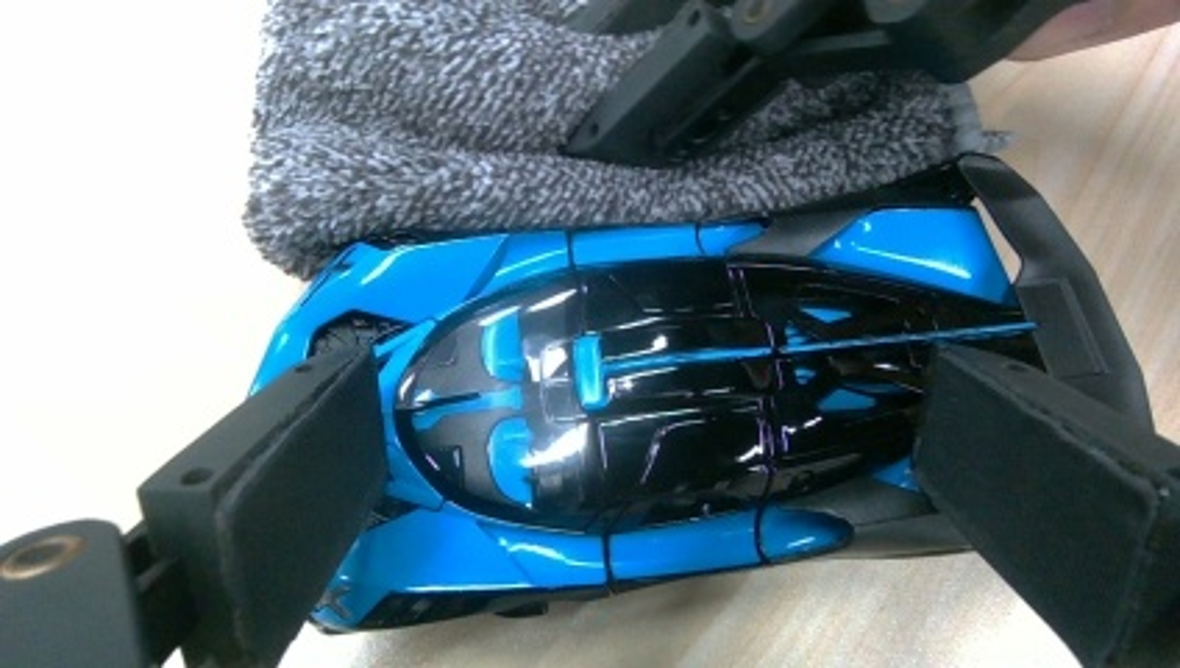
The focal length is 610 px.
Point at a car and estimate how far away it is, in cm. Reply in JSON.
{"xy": [652, 382], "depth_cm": 9.3}
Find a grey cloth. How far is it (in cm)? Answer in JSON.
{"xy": [427, 96], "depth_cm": 11.2}
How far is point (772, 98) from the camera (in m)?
0.107
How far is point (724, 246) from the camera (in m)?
0.112
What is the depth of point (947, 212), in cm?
11.1
